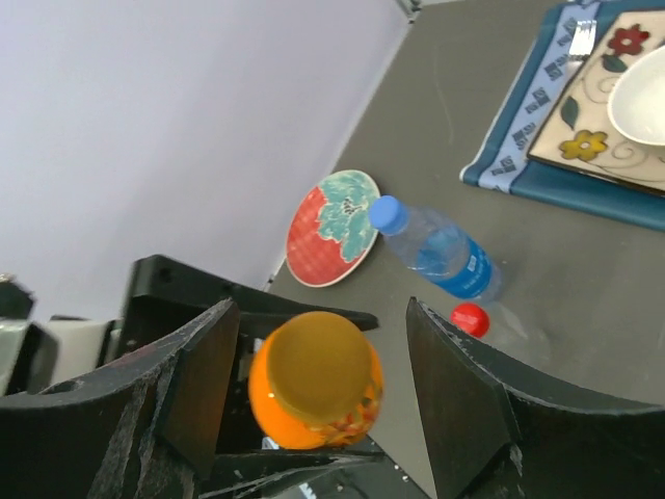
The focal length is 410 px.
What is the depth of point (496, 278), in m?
0.475
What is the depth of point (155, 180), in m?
0.684
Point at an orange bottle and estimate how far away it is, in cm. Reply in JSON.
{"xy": [315, 373], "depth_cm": 14.7}
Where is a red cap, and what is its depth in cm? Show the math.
Location: (470, 317)
Opposite edges: (455, 307), (488, 329)
Apparent size = √((488 − 455)² + (329 − 307)²) = 40 px
Real size ≈ 3.2 cm
Depth = focal length × real size / apparent size = 410 × 3.2 / 40 = 32.8 cm
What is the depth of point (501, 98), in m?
0.595
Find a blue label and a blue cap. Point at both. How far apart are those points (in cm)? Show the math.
Blue label: pixel (470, 283), depth ≈ 44.2 cm
Blue cap: pixel (389, 213), depth ≈ 36.0 cm
Offset in the image plane ≈ 12.0 cm
Depth offset = 44.2 − 36.0 = 8.2 cm
Total distance = √(offset in the image plane² + depth offset²) = √(12.0² + 8.2²) = 14.5 cm
